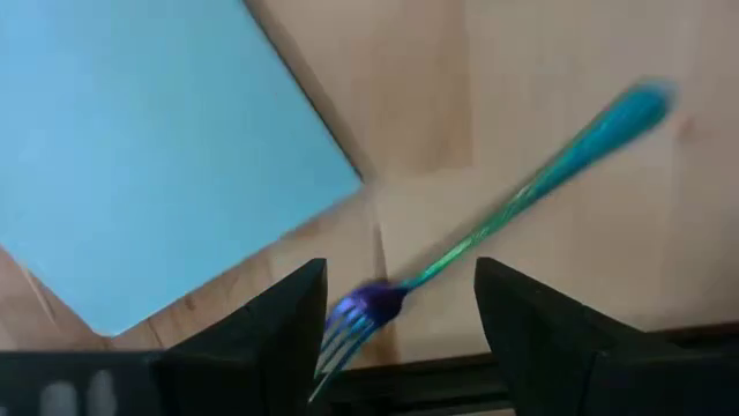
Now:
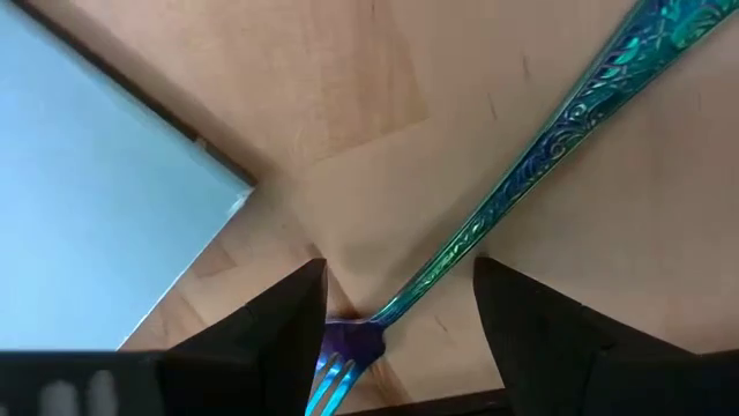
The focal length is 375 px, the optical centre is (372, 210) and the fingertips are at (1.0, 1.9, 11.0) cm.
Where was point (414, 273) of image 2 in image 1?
[433, 259]
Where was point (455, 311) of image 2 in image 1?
[457, 291]
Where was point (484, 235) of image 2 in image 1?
[486, 237]
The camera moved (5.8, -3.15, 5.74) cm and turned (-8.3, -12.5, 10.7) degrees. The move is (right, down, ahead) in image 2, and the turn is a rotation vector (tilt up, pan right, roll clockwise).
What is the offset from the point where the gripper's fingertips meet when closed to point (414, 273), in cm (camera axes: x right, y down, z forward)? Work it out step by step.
In image 1: (433, 259)
Lens distortion: small
With the camera's turn undone = (433, 259) rotated by (8.3, 12.5, -10.7) degrees = (524, 185)
Parallax in x = 524 - 414 = 110 px
Pixels from centre = 524 - 372 = 152 px
Depth = (focal length * move right - pixels from centre * move ahead) / parallax = (375 * 5.8 - 152 * 5.74) / 110 = (2175 - 872.48) / 110 = 1302.52 / 110 = 11.8 cm
Right of the camera = (x - centre x) * depth / focal length = (414 - 372) * 11.8 / 375 = 1.3 cm
Down from the camera = (y - centre y) * depth / focal length = (273 - 210) * 11.8 / 375 = 2.0 cm
Offset = (right, down, depth) - fingertips = (1.3, 2.0, 11.8) - (1.0, 1.9, 11.0) = (0.3, 0.1, 0.8) cm
Between the fingers? maybe
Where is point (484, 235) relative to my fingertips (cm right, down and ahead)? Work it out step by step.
In image 1: (486, 237)
Lens distortion: small
With the camera's turn undone = (486, 237) rotated by (8.3, 12.5, -10.7) degrees = (582, 151)
Parallax in x = 582 - 484 = 98 px
Pixels from centre = 582 - 372 = 210 px
Depth = (focal length * move right - pixels from centre * move ahead) / parallax = (375 * 5.8 - 210 * 5.74) / 98 = (2175 - 1205.4) / 98 = 969.6 / 98 = 9.9 cm
Right of the camera = (x - centre x) * depth / focal length = (484 - 372) * 9.9 / 375 = 3.0 cm
Down from the camera = (y - centre y) * depth / focal length = (235 - 210) * 9.9 / 375 = 0.7 cm
Offset = (right, down, depth) - fingertips = (3.0, 0.7, 9.9) - (1.0, 1.9, 11.0) = (2.0, -1.2, -1.1) cm
Between the fingers? maybe
